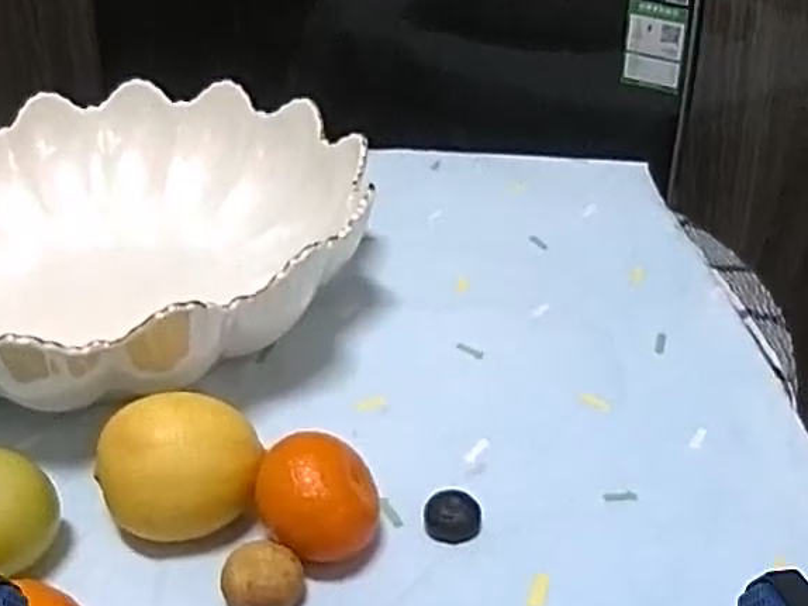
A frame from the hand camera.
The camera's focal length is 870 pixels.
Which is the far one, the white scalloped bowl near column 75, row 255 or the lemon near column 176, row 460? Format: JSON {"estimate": "white scalloped bowl"}
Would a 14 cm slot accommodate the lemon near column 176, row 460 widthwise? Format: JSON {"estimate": true}
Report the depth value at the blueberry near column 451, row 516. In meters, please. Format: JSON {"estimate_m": 0.306}
